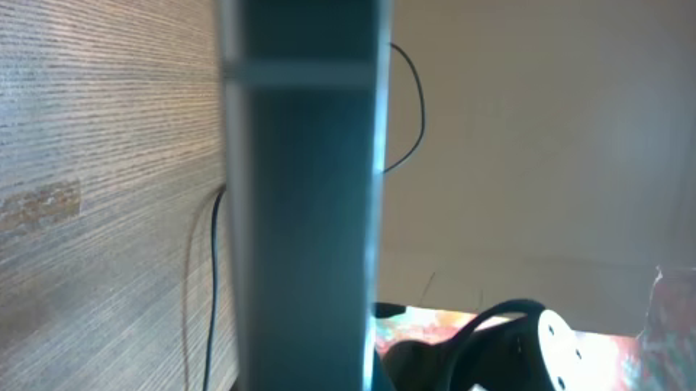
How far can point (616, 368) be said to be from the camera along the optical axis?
8.163ft

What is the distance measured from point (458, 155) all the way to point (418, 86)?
0.152 meters

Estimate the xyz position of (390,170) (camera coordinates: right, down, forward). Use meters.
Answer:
(0.081, -0.050, 0.919)

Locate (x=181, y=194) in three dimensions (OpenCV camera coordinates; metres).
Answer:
(-0.105, 0.000, 0.292)

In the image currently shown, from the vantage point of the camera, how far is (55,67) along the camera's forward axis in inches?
6.71

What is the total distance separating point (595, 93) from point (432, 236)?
0.390 metres

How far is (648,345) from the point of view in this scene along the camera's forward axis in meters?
2.449

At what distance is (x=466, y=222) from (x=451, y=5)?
0.406m

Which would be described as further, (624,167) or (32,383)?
(624,167)

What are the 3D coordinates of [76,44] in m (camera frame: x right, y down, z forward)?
(-0.109, -0.061, 0.179)

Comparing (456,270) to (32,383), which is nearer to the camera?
(32,383)

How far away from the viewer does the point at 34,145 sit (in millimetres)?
165

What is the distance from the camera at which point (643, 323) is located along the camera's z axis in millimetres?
957

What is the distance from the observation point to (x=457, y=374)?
0.240m

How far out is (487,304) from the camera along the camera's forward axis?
974 mm

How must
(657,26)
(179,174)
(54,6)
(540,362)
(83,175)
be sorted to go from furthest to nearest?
(657,26)
(179,174)
(540,362)
(83,175)
(54,6)

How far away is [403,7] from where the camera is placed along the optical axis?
84.9 centimetres

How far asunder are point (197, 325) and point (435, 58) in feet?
2.220

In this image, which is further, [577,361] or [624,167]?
[624,167]

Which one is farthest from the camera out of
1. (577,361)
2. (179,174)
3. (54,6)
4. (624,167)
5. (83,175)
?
(624,167)

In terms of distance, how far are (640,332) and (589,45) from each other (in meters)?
0.567

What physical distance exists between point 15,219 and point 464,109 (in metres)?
0.808

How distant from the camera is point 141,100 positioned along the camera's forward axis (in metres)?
0.232
